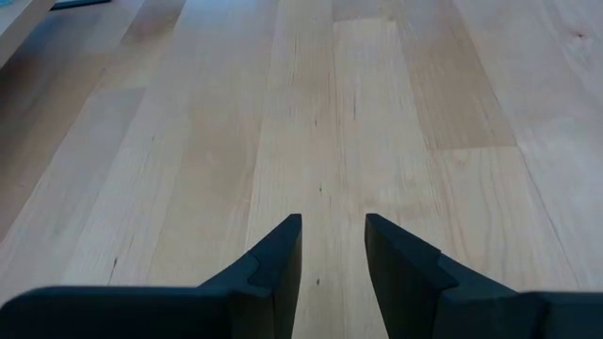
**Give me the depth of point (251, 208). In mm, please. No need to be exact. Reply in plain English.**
Measured from the camera, point (251, 208) is 160mm away.

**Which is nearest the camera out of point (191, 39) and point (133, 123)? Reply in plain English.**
In the depth comparison of point (191, 39) and point (133, 123), the closer one is point (133, 123).

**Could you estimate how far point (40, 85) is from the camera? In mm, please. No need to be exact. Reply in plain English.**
The image puts point (40, 85) at a depth of 246mm.

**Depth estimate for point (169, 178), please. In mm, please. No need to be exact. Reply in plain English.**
The image puts point (169, 178) at a depth of 177mm.

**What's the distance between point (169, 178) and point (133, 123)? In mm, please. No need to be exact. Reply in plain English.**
distance from point (169, 178) to point (133, 123) is roughly 61mm

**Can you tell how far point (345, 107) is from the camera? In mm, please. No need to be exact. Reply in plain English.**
Point (345, 107) appears at a camera distance of 189mm.

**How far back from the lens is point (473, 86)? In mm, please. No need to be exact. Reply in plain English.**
Relative to the camera, point (473, 86) sits at a depth of 185mm.

